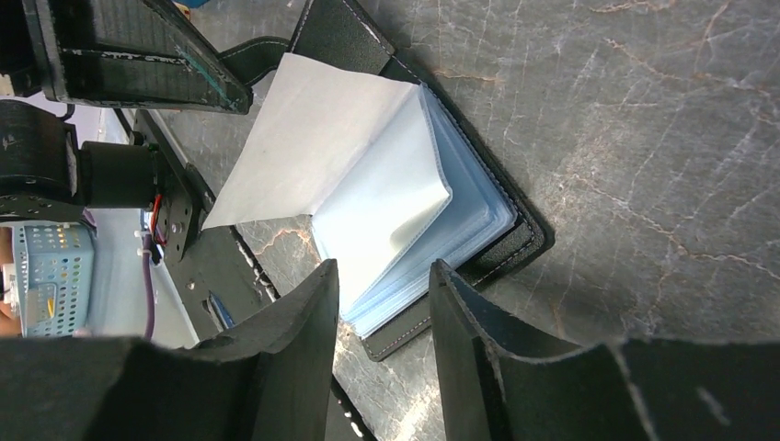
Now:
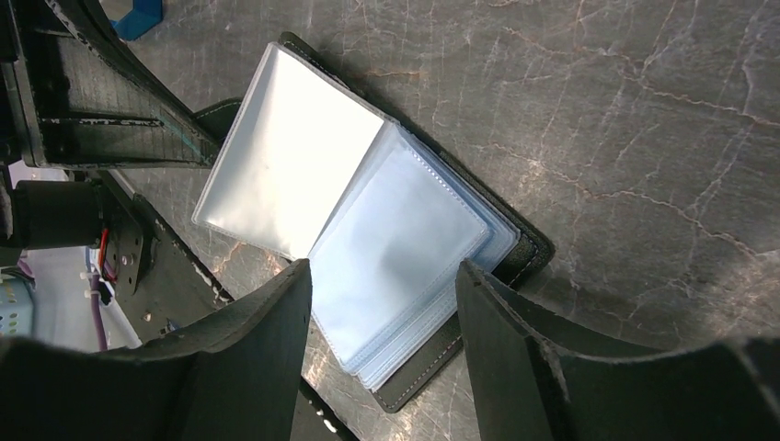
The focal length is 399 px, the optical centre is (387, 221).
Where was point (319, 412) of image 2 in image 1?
[347, 414]
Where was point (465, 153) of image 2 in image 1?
[538, 179]
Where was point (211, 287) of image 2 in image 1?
[252, 268]
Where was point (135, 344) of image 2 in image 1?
[179, 309]
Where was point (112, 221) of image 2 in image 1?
[165, 188]
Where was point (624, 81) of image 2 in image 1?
[756, 123]
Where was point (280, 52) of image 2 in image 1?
moved
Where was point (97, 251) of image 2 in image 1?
[151, 214]
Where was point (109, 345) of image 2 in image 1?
[157, 305]
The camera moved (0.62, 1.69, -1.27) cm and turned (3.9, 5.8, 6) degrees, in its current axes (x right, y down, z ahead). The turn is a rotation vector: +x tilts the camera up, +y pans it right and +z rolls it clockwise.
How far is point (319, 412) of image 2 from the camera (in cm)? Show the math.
In image 1: (347, 414)
Lens distortion: small
Without the rotation = (347, 414) rotated by (-3.9, -5.8, -6) degrees = (327, 457)
Disparity in y = 457 - 412 = 45 px
Pixels from centre = 457 - 221 = 236 px
Depth = (focal length · move down - pixels from centre · move ahead) / disparity = (399 · 1.69 - 236 · (-1.27)) / 45 = (674.31 - (-299.72)) / 45 = 974.03 / 45 = 21.6 cm
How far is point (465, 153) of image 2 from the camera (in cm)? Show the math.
In image 1: (538, 179)
Lens distortion: small
Without the rotation = (538, 179) rotated by (-3.9, -5.8, -6) degrees = (489, 194)
Disparity in y = 194 - 153 = 41 px
Pixels from centre = 194 - 221 = -27 px
Depth = (focal length · move down - pixels from centre · move ahead) / disparity = (399 · 1.69 - (-27) · (-1.27)) / 41 = (674.31 - 34.29) / 41 = 640.02 / 41 = 15.6 cm
